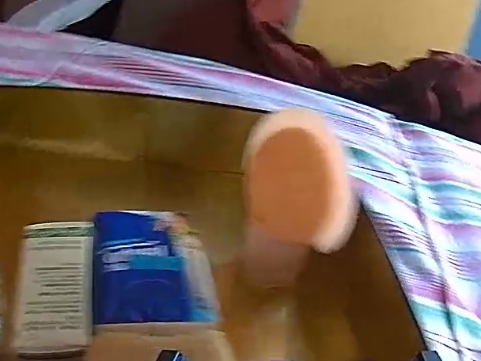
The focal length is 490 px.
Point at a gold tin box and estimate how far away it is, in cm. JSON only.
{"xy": [183, 133], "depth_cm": 32.3}
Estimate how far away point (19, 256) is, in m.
0.23
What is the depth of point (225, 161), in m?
0.34
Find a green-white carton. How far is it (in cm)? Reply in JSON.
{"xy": [56, 291], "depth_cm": 17.7}
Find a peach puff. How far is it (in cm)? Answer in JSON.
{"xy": [301, 188], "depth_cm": 22.6}
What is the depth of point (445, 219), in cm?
39.0
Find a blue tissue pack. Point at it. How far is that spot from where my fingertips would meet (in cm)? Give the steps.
Where the fingertips would meet: at (296, 355), depth ≈ 13.1 cm
Blue tissue pack: at (151, 267), depth ≈ 20.5 cm
Forward = object depth − fingertip depth = 20.5 − 13.1 = 7.4 cm
Right of the fingertips ≈ -6.3 cm
Down from the fingertips ≈ -1.8 cm
Total distance = √(forward² + right² + down²) = √(7.4² + (-6.3)² + (-1.8)²) = 9.9 cm
